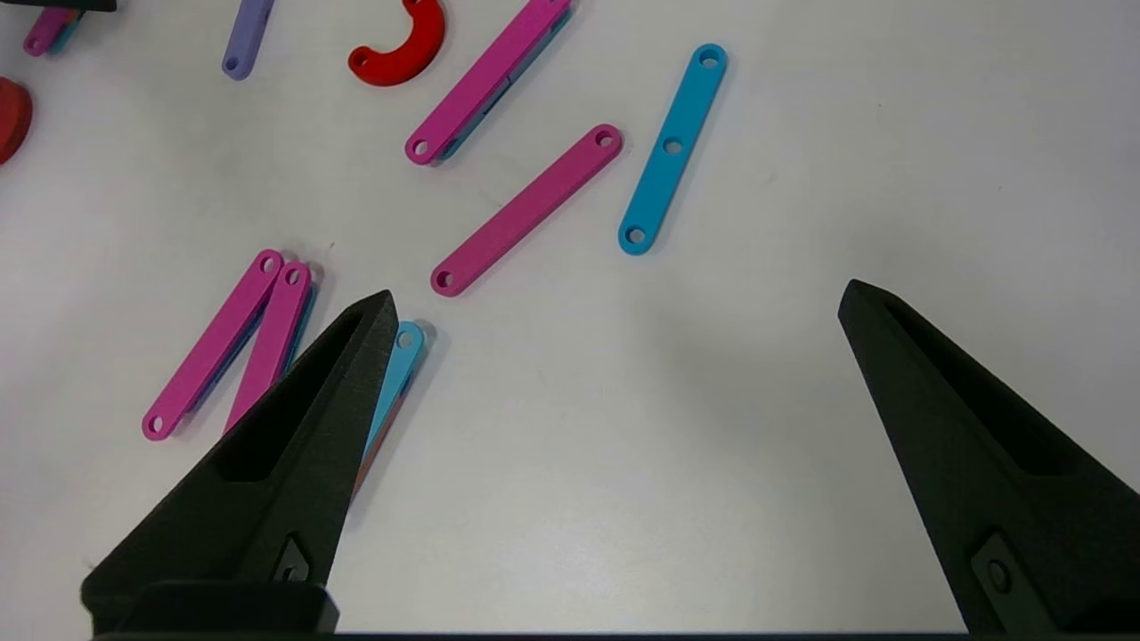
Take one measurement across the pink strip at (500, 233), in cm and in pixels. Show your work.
Real size ≈ 12.8 cm
Endpoints: (436, 290), (617, 130)
Apparent size = √((617 − 436)² + (290 − 130)²) = 242 px
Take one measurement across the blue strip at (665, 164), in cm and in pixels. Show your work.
Real size ≈ 11.8 cm
Endpoints: (629, 253), (716, 44)
Apparent size = √((716 − 629)² + (253 − 44)²) = 226 px
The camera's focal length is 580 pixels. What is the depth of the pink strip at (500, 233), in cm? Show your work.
Depth = focal length × real size ÷ apparent size = 580 × 12.8 ÷ 242 = 30.7 cm
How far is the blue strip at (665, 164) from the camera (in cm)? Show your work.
Depth = focal length × real size ÷ apparent size = 580 × 11.8 ÷ 226 = 30.3 cm
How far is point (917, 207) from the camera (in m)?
0.268
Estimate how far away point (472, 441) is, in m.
0.295
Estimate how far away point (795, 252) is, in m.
0.276
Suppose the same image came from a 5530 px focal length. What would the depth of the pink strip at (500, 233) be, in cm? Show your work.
Depth = focal length × real size ÷ apparent size = 5530 × 12.8 ÷ 242 = 292.5 cm
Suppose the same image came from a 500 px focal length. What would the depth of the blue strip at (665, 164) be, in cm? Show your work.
Depth = focal length × real size ÷ apparent size = 500 × 11.8 ÷ 226 = 26.1 cm
